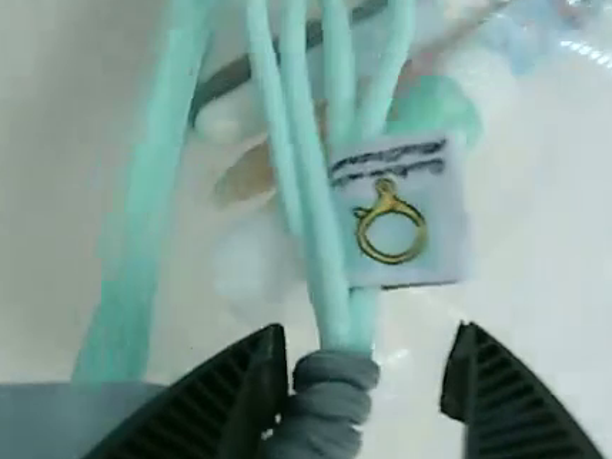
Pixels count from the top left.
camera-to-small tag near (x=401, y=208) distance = 12.9 centimeters
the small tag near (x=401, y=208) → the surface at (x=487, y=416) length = 4.5 centimeters
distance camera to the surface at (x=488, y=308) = 22.2 centimeters
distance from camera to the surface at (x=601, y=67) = 19.6 centimeters
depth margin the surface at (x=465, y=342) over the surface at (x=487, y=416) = 2.1 centimeters
